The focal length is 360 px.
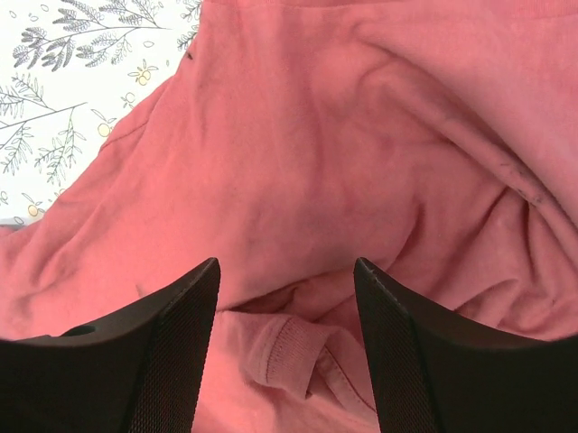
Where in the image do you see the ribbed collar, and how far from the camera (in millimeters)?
(289,356), 156 millimeters

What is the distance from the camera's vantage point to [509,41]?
0.138 metres

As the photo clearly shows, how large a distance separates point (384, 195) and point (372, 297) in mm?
61

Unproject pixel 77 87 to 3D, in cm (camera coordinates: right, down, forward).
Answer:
(-12.4, -7.8, 20.6)

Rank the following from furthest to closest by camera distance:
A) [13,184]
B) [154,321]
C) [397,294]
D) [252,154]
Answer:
[13,184], [252,154], [397,294], [154,321]

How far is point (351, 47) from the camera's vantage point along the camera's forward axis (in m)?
0.154

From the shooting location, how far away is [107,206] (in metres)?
0.206

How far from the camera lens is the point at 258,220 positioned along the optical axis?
0.178 meters

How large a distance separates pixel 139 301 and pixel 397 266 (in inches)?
4.66

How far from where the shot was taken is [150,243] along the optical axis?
0.664 feet

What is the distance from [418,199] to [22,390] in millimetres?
152

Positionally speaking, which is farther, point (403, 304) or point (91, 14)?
point (91, 14)

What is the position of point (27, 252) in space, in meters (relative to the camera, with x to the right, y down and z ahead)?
(-0.159, 0.019, 0.213)

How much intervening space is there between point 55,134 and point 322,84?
0.563 ft

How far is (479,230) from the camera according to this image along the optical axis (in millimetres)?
160

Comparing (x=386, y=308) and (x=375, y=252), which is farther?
(x=375, y=252)

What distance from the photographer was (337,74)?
15.8cm

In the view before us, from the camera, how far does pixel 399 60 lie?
0.149 meters
